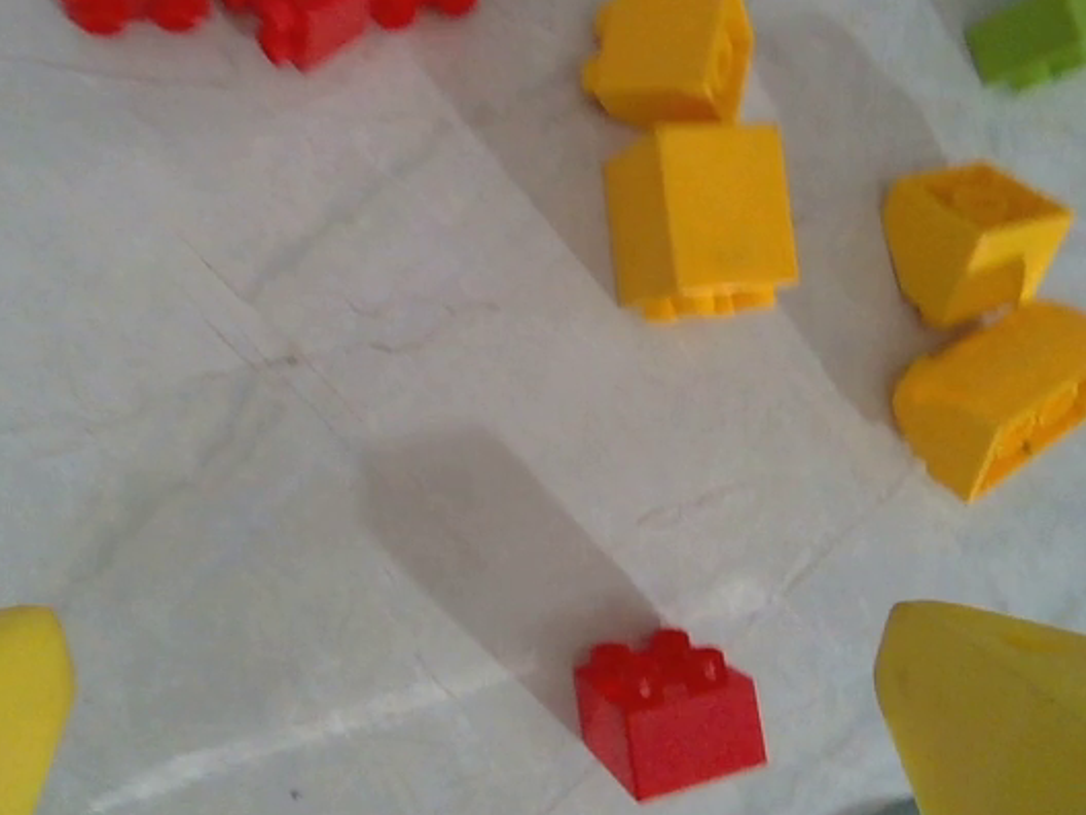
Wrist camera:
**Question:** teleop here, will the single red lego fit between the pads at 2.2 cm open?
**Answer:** no

